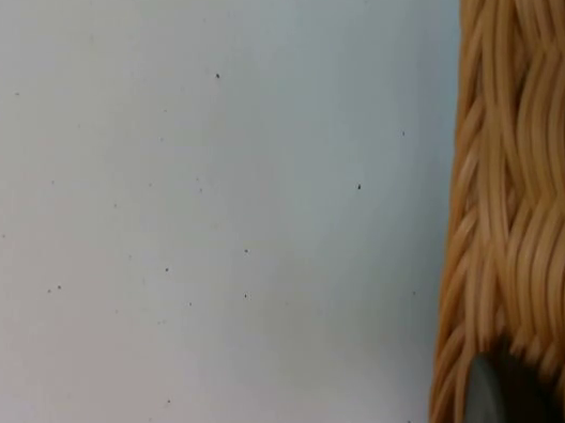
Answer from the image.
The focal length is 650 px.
- Which is farther away in this picture, point column 409, row 219 or point column 124, row 218?
- point column 409, row 219
- How much distance separates the camera from point column 177, row 115? (in cm)
- ~20.0 centimetres
- At what distance from the camera does point column 108, row 357 appear? (in cm)
- ~19.0 centimetres
- Which is farther from the spot the photo was taken from, point column 108, row 141 or point column 275, row 228?
- point column 275, row 228
